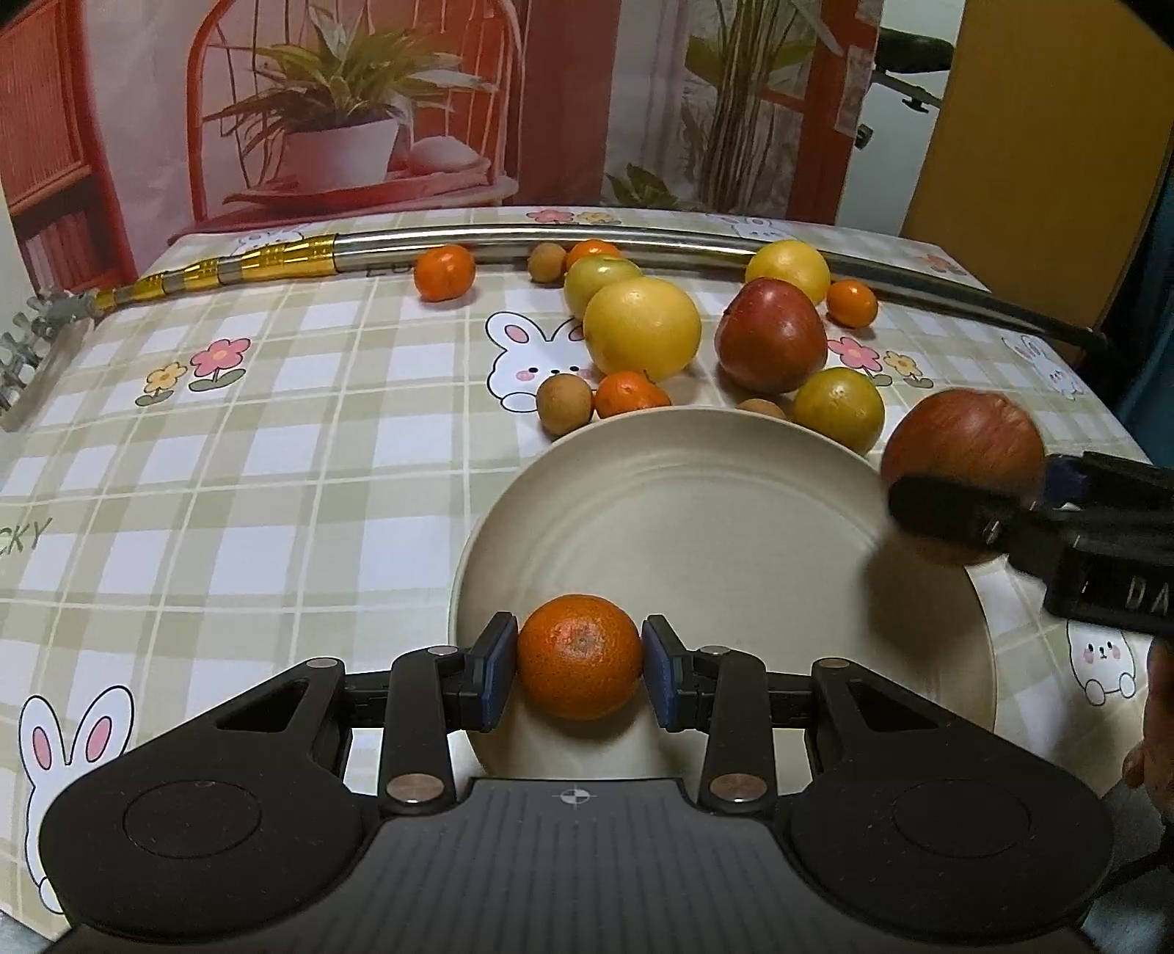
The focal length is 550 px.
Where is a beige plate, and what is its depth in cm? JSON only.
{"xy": [739, 525], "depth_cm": 21.5}
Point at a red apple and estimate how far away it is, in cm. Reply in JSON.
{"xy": [772, 343], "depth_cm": 25.1}
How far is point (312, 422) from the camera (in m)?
0.246
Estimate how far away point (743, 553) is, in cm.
20.7
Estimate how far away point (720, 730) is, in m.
0.074
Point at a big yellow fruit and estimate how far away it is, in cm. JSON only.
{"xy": [642, 326], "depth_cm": 24.6}
